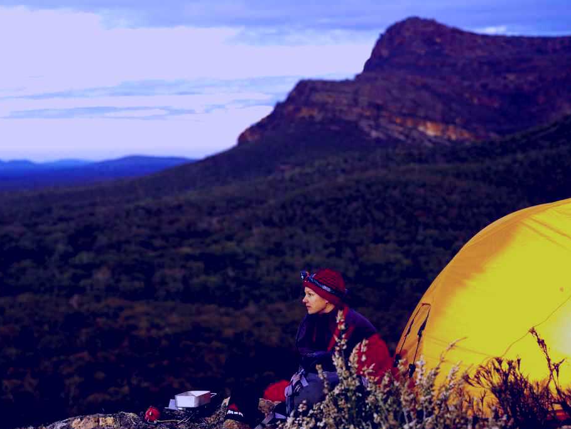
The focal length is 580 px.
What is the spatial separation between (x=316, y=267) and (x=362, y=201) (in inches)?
363

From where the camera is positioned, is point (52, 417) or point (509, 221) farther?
point (52, 417)

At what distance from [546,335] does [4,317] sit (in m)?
14.8

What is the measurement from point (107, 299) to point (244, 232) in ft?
30.0

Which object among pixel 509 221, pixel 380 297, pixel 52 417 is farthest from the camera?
pixel 380 297

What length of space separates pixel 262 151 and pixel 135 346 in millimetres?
51292

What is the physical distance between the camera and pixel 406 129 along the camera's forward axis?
70.4 meters

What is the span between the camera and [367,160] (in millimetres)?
45611

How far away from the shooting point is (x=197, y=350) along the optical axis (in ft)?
45.4

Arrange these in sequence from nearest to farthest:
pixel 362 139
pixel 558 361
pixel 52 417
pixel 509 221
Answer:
1. pixel 558 361
2. pixel 509 221
3. pixel 52 417
4. pixel 362 139

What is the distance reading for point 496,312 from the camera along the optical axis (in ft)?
17.5

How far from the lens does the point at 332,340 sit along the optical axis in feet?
18.6

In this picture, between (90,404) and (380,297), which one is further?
(380,297)

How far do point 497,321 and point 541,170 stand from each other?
89.5ft

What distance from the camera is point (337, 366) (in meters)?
3.67

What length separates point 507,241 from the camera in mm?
5801

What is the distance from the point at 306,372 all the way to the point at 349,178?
98.1ft

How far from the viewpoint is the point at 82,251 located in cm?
2374

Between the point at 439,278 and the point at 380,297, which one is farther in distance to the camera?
the point at 380,297

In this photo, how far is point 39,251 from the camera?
24.0 m

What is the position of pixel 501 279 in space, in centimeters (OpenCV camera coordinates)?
(205, 62, 552)

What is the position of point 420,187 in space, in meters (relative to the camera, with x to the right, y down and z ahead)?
(6.88, -1.39, 29.59)

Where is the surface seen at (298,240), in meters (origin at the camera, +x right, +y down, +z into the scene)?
(0.51, 1.07, 23.78)
